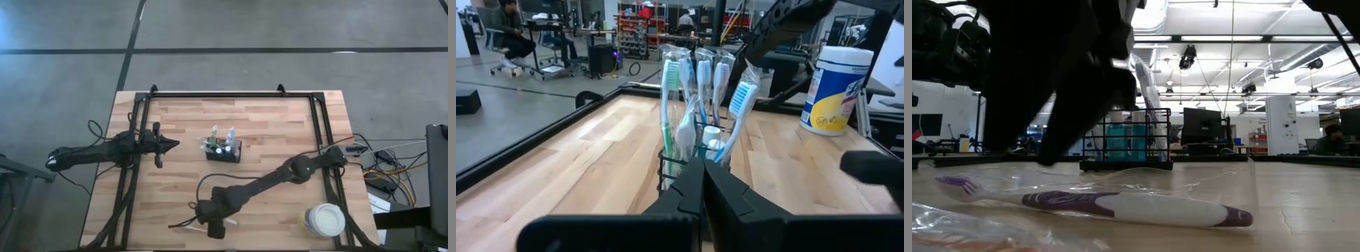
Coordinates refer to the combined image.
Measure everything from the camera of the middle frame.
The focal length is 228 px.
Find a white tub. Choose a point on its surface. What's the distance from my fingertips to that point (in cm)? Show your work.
Where the fingertips would meet: at (702, 167), depth ≈ 11.0 cm
White tub: at (837, 88), depth ≈ 52.8 cm
Forward = object depth - fingertip depth = 52.8 - 11.0 = 41.8 cm
Right of the fingertips ≈ 35.6 cm
Down from the fingertips ≈ -11.2 cm
Distance = √(forward² + right² + down²) = √(41.8² + 35.6² + (-11.2)²) = 56.0 cm
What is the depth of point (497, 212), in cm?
29.5
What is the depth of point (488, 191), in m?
0.324
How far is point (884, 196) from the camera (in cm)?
38.5
